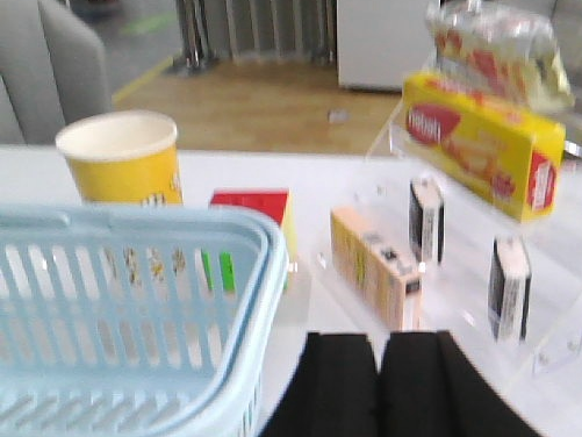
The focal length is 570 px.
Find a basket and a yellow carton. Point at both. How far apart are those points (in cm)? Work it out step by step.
Basket: at (130, 360), depth ≈ 51.5 cm
Yellow carton: at (496, 147), depth ≈ 49.7 cm
Gap in the image plane ≈ 37.5 cm
Depth gap = 51.5 - 49.7 = 1.8 cm
Straight-line distance = √(gap in the image plane² + depth gap²) = √(37.5² + 1.8²) = 37.5 cm
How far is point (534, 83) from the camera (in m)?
0.51
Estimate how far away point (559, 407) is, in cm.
52.1
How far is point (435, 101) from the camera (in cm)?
55.8
